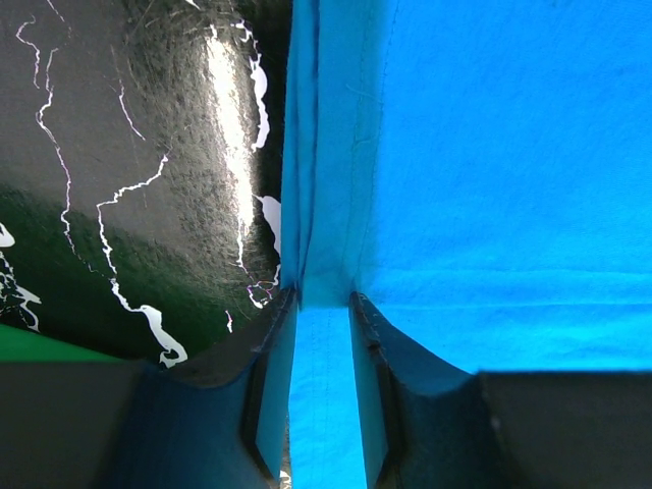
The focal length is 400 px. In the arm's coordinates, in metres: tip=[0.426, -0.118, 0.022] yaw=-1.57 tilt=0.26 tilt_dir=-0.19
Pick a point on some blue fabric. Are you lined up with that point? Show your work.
Blue fabric: pixel (467, 170)
Spot straight below the gripper: (322, 291)
Error right in the image: about 0.047 m
Error up in the image: about 0.049 m
Image right, in the arm's axes = (cos(yaw), sin(yaw)) = (cos(-1.57), sin(-1.57)) = (0.001, -1.000)
Image up, in the arm's axes = (-sin(yaw), cos(yaw)) = (1.000, 0.001)
Move = error right * image right + error up * image up = 0.047 * (0.001, -1.000) + 0.049 * (1.000, 0.001) = (0.049, -0.047) m
New position = tip + move = (0.426, -0.118) + (0.049, -0.047) = (0.475, -0.165) m
Distance to move = sqrt(0.049^2 + (-0.047)^2) = 0.068 m
Lined up (within 0.02 m)? 0.068 >= 0.02, so no
